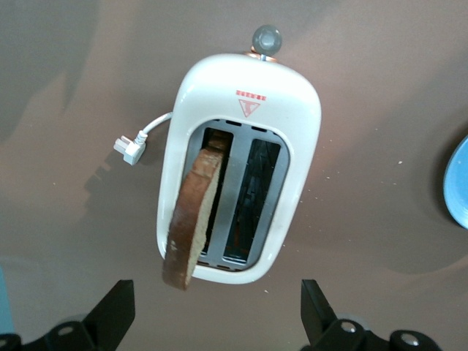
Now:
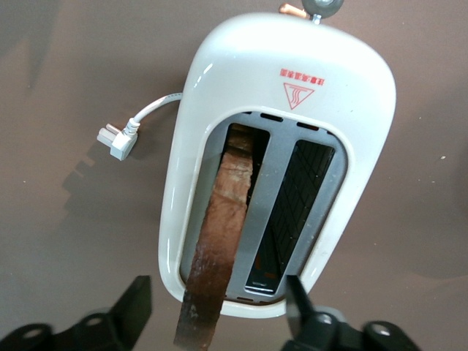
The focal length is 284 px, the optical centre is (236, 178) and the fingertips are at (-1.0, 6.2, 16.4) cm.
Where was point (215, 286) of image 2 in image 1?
[187, 227]
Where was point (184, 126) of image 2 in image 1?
[174, 130]
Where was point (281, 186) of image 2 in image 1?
[245, 175]
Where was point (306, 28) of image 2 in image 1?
[254, 63]
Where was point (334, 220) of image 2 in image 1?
[285, 198]
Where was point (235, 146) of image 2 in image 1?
[213, 146]
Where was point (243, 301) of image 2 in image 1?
[222, 268]
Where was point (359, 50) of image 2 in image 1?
[290, 77]
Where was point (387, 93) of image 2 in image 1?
[311, 105]
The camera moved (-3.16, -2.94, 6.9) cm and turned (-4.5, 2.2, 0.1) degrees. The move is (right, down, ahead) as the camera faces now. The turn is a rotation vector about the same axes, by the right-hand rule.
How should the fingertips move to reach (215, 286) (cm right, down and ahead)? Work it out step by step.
In image 1: (187, 227)
Lens distortion: small
With the camera's turn undone = (187, 227) rotated by (4.5, -2.2, -0.1) degrees = (176, 205)
Parallax in y = 205 - 286 = -81 px
Pixels from centre = 205 - 178 = 27 px
Depth = (focal length * move down - pixels from centre * move ahead) / parallax = (284 * (-2.94) - 27 * 6.9) / (-81) = (-834.96 - 186.3) / (-81) = -1021.26 / (-81) = 12.6 cm
Right of the camera = (x - centre x) * depth / focal length = (215 - 236) * 12.6 / 284 = -0.9 cm
Down from the camera = (y - centre y) * depth / focal length = (286 - 178) * 12.6 / 284 = 4.8 cm
Offset = (right, down, depth) - fingertips = (-0.9, 4.8, 12.6) - (-1.0, 6.2, 16.4) = (0.1, -1.4, -3.8) cm
Between the fingers? maybe
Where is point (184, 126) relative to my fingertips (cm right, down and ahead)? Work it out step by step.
In image 1: (174, 130)
Lens distortion: small
With the camera's turn undone = (174, 130) rotated by (4.5, -2.2, -0.1) degrees = (161, 106)
Parallax in x = 161 - 184 = -23 px
Pixels from centre = 161 - 236 = -75 px
Depth = (focal length * move right - pixels from centre * move ahead) / parallax = (284 * (-3.16) - (-75) * 6.9) / (-23) = (-897.44 - (-517.5)) / (-23) = -379.94 / (-23) = 16.5 cm
Right of the camera = (x - centre x) * depth / focal length = (184 - 236) * 16.5 / 284 = -3.0 cm
Down from the camera = (y - centre y) * depth / focal length = (126 - 178) * 16.5 / 284 = -3.0 cm
Offset = (right, down, depth) - fingertips = (-3.0, -3.0, 16.5) - (-1.0, 6.2, 16.4) = (-2.0, -9.2, 0.1) cm
Between the fingers? no
